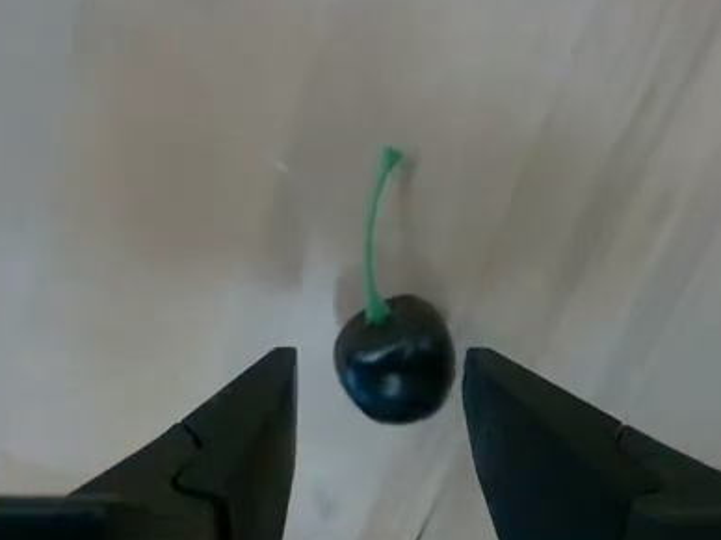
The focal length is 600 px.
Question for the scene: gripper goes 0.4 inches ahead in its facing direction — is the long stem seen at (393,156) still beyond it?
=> yes
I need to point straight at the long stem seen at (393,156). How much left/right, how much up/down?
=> right: 0.0 inches, up: 1.5 inches
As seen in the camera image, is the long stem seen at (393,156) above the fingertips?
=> yes
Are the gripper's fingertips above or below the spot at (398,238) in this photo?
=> below
